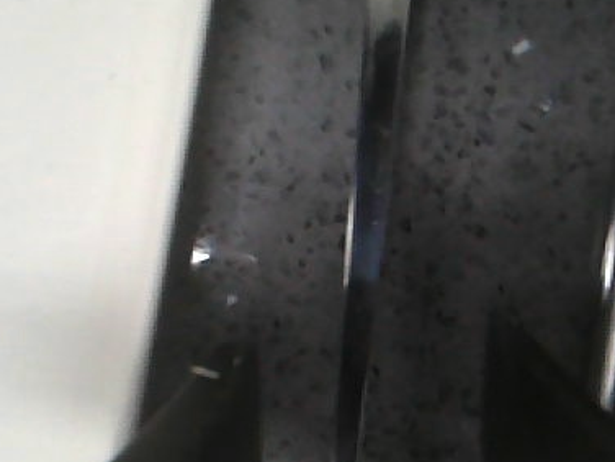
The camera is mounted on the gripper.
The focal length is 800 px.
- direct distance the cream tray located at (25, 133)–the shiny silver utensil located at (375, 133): 6.3 cm
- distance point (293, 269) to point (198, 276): 1.8 cm
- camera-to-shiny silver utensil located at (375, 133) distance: 14.8 cm
